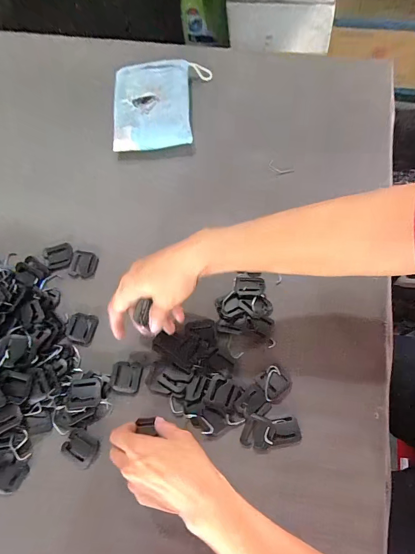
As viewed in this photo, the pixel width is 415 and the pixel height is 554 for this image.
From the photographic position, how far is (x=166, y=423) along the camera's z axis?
32.3cm

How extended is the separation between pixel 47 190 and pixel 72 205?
0.037 meters

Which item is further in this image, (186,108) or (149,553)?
(186,108)

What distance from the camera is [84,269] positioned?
0.480m

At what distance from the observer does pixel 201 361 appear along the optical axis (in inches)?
14.85

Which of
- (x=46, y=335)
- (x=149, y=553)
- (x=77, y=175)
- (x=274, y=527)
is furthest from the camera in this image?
(x=77, y=175)

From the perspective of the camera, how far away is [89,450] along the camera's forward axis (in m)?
0.349

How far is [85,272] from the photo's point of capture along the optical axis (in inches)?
18.85

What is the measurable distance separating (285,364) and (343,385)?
2.90 inches

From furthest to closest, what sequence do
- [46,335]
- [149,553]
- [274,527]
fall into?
[46,335], [149,553], [274,527]

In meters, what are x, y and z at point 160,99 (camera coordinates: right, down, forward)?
(-0.059, -0.247, 0.574)

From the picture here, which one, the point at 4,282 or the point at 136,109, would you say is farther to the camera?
the point at 136,109

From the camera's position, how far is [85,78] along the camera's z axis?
72.7 centimetres

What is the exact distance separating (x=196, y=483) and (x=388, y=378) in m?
0.249

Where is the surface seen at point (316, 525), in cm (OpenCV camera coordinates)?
(11.4, 26.3, 26.6)

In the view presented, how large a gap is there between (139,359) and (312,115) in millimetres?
529

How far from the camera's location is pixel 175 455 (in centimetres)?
26.4

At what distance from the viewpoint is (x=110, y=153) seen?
563mm

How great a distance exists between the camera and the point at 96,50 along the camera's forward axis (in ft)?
2.339

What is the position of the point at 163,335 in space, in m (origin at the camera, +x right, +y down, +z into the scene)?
(-0.051, 0.079, 0.399)

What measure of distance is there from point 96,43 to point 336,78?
1.400ft

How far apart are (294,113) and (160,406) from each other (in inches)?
21.81

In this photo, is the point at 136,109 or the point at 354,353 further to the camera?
the point at 136,109
